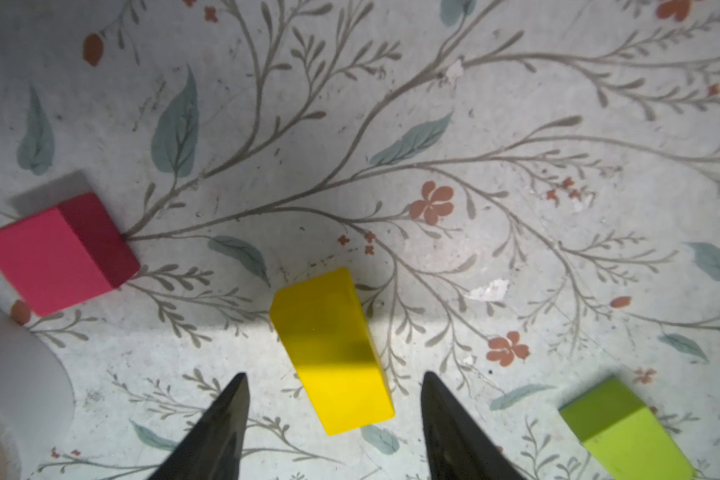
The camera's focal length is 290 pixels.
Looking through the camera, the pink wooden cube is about 89 mm away.
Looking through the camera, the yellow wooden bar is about 94 mm away.
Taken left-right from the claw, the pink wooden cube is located 87 mm left.
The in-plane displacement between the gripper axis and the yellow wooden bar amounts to 0 mm left and 11 mm up.
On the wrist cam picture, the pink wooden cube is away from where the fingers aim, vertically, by 39 mm up.
